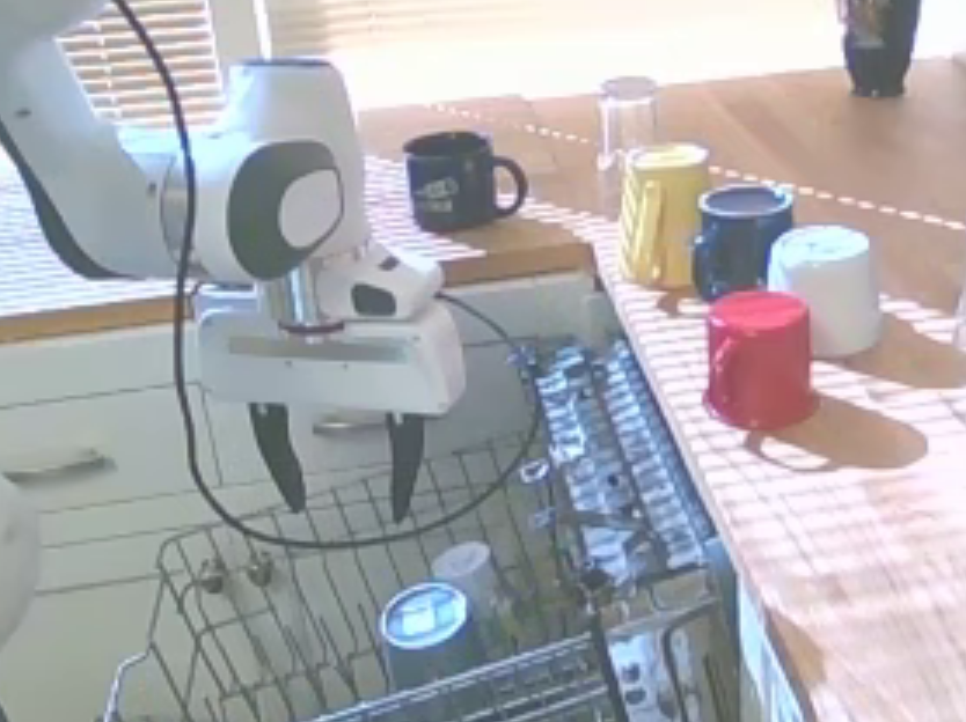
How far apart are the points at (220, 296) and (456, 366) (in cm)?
18.4
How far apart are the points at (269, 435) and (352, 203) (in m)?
0.207
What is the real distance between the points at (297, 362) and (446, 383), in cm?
11.5
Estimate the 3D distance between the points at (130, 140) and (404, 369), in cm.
24.1
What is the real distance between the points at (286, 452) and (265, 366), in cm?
7.5
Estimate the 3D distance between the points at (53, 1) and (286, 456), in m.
0.444
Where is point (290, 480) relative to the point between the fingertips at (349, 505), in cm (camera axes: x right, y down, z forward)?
-4.3, -2.0, -0.8
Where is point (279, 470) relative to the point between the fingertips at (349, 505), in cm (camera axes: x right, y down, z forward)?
-5.1, -2.8, -0.9
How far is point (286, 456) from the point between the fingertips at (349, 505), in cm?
6.1
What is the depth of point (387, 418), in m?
0.989
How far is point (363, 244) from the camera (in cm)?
94.7
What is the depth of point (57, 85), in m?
0.805
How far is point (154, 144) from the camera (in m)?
0.847
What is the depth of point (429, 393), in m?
0.964
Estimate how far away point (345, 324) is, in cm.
95.9
